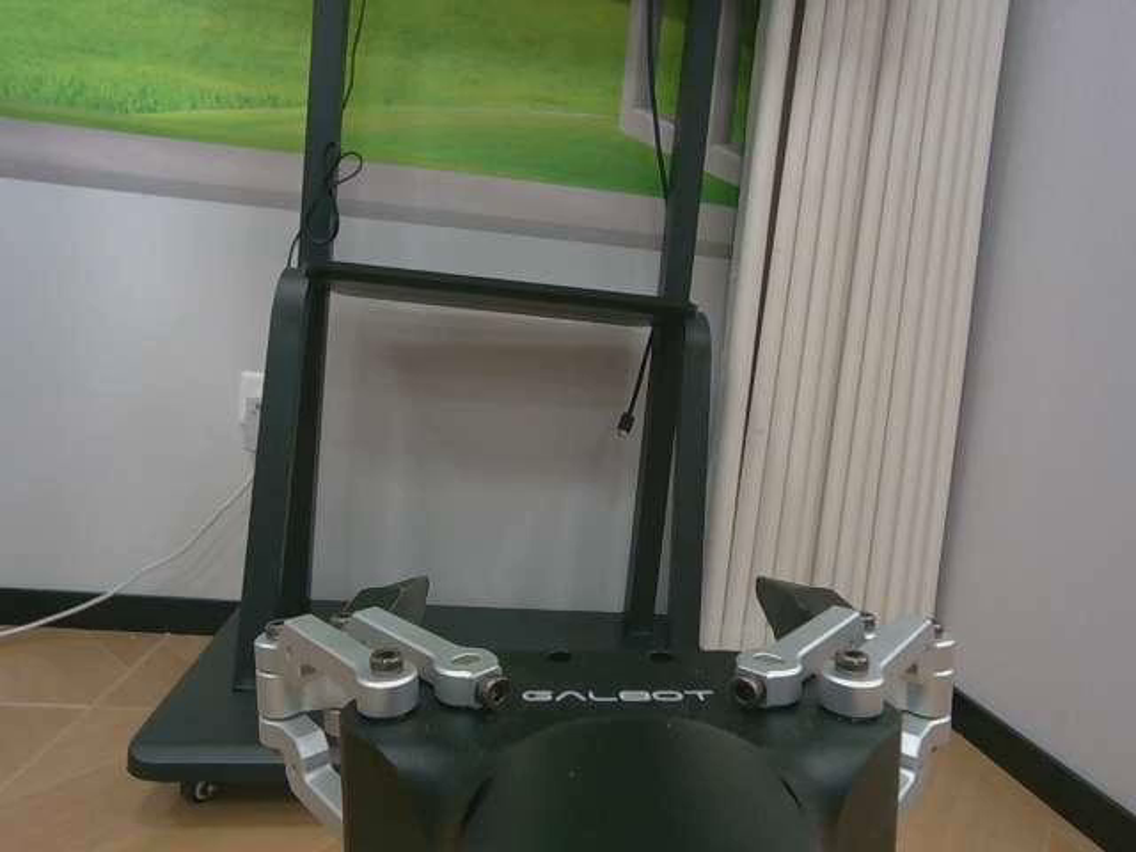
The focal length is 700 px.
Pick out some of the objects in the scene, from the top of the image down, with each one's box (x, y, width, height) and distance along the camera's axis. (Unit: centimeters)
black rolling TV stand: [128, 0, 591, 788]; 71.7 cm
beige curtain: [703, 0, 305, 648]; 102.3 cm
black cable: [286, 0, 81, 268]; 94.3 cm
white power plug: [238, 371, 26, 82]; 108.3 cm

